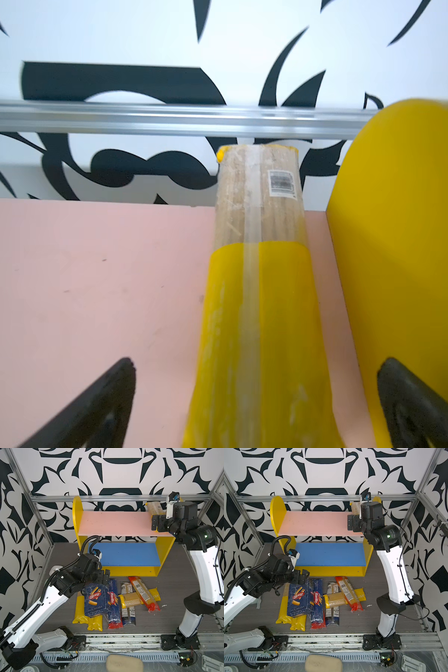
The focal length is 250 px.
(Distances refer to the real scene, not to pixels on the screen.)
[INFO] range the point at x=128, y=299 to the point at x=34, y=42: 13.4 inches
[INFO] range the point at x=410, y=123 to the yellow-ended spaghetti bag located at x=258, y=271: 4.4 inches
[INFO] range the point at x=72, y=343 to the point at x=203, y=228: 4.6 inches
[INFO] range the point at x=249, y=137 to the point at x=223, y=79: 3.0 inches
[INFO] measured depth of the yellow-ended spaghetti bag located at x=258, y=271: 6.3 inches
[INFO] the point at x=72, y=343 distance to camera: 6.9 inches
